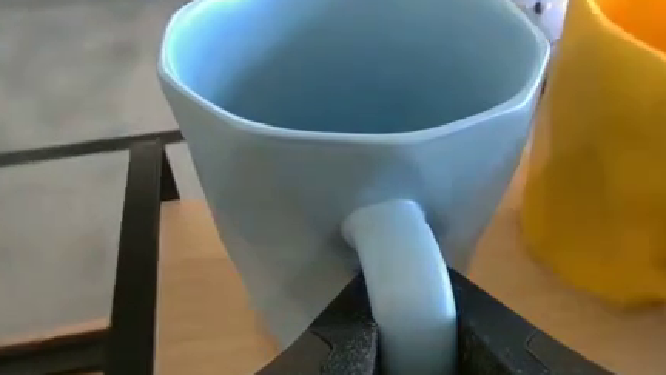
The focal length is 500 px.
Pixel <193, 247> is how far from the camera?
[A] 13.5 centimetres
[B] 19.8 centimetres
[B] 19.8 centimetres
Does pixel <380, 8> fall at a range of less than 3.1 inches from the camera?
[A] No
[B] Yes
[A] No
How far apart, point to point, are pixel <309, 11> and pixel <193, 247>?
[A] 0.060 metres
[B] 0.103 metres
[B] 0.103 metres
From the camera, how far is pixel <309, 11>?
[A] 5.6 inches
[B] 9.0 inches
[A] 5.6 inches
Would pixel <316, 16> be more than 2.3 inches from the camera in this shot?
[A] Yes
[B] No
[A] Yes
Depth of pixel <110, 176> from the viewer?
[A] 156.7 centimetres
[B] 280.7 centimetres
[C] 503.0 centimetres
[A] 156.7 centimetres
